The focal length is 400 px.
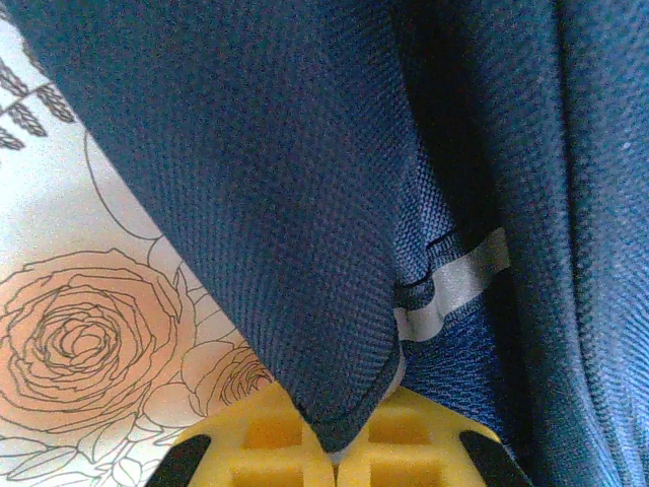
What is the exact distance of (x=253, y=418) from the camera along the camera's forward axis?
2.83 inches

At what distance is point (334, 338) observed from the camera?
0.063 meters

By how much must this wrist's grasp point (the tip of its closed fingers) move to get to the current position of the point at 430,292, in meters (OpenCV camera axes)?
(0.021, -0.023, -0.004)

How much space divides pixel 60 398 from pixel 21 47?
2.51 inches

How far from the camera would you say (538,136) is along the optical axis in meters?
0.064

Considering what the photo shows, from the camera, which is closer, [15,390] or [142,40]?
[142,40]

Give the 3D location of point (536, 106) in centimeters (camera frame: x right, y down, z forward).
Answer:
(3.3, -2.2, 6.1)

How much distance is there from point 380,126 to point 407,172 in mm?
12

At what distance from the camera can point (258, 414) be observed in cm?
7.2

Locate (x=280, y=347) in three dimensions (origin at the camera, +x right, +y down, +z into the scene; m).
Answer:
(-0.008, 0.017, 0.064)

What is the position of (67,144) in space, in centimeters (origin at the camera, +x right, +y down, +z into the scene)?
(-4.5, -1.7, 6.8)

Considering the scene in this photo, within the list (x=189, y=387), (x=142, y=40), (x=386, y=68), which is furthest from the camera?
(x=189, y=387)

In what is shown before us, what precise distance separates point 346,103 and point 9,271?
0.064 m

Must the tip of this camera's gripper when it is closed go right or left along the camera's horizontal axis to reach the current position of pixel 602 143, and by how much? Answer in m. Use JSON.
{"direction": "right", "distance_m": 0.042}

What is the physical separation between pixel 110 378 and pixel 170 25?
2.75 inches

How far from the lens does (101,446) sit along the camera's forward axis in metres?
0.085

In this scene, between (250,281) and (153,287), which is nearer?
(250,281)

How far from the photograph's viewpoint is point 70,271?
7.3cm

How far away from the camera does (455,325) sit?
0.093m

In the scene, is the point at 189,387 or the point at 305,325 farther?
the point at 189,387

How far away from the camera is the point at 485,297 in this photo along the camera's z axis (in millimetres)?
90

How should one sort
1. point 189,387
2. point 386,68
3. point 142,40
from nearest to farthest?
point 142,40
point 386,68
point 189,387

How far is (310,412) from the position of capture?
6.9cm

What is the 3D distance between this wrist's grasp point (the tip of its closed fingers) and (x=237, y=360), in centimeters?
2.6

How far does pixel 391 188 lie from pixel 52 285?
0.065 meters

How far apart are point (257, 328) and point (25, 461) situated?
57mm
